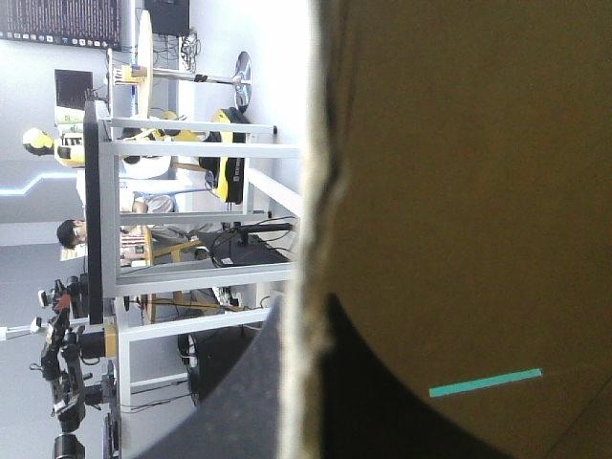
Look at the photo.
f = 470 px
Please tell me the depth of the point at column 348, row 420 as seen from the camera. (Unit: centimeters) 7 centimeters.
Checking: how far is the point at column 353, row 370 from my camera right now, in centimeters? 8 centimeters.
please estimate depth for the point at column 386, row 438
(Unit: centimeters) 6 centimeters.
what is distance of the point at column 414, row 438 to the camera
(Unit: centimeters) 6 centimeters.
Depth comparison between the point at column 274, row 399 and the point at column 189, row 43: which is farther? The point at column 189, row 43.
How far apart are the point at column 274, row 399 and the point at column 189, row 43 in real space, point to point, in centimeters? 495 centimeters.
